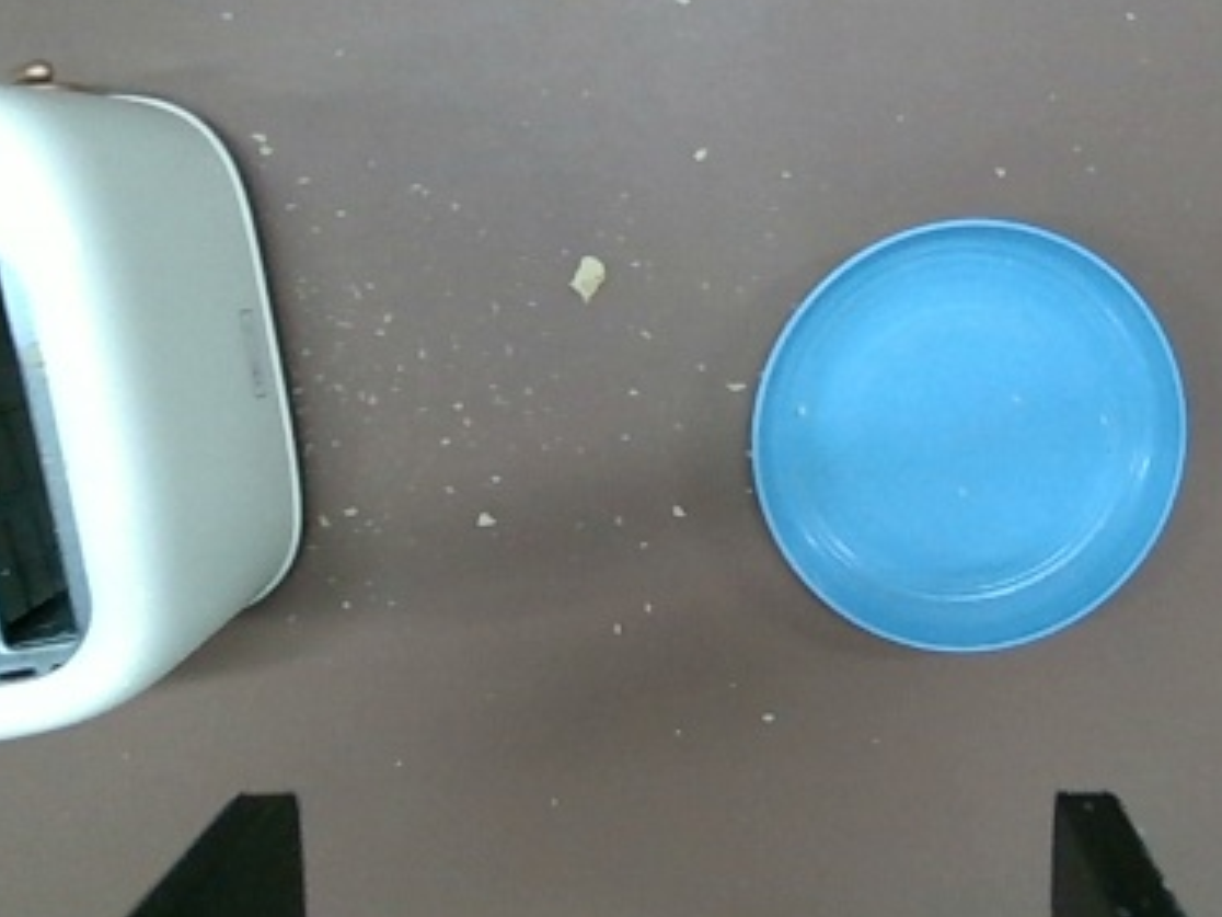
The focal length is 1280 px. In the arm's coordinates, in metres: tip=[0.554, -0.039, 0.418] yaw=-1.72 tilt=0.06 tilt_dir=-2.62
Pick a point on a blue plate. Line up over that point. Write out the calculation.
Blue plate: at (967, 419)
Going straight down, the gripper lands at: (703, 343)
Gap right in the image ≈ 0.122 m
Gap up in the image ≈ -0.038 m
Image right, in the arm's axes = (cos(yaw), sin(yaw)) = (cos(-1.72), sin(-1.72)) = (-0.149, -0.989)
Image up, in the arm's axes = (-sin(yaw), cos(yaw)) = (0.989, -0.149)
Move = gap right * image right + gap up * image up = 0.122 * (-0.149, -0.989) + (-0.038) * (0.989, -0.149) = (-0.056, -0.115) m
Goal = tip + move = (0.554, -0.039) + (-0.056, -0.115) = (0.498, -0.154) m
Distance to move = sqrt((-0.056)^2 + (-0.115)^2) = 0.128 m
Lined up before moving (within 0.02 m)? 0.128 >= 0.02, so no
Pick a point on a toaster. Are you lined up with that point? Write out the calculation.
Toaster: at (41, 238)
Going straight down, the gripper lands at: (703, 343)
Gap right in the image ≈ -0.214 m
Gap up in the image ≈ 0.062 m
Image right, in the arm's axes = (cos(yaw), sin(yaw)) = (cos(-1.72), sin(-1.72)) = (-0.149, -0.989)
Image up, in the arm's axes = (-sin(yaw), cos(yaw)) = (0.989, -0.149)
Move = gap right * image right + gap up * image up = -0.214 * (-0.149, -0.989) + 0.062 * (0.989, -0.149) = (0.093, 0.202) m
Goal = tip + move = (0.554, -0.039) + (0.093, 0.202) = (0.647, 0.163) m
Distance to move = sqrt(0.093^2 + 0.202^2) = 0.222 m
Lined up (within 0.02 m)? 0.222 >= 0.02, so no
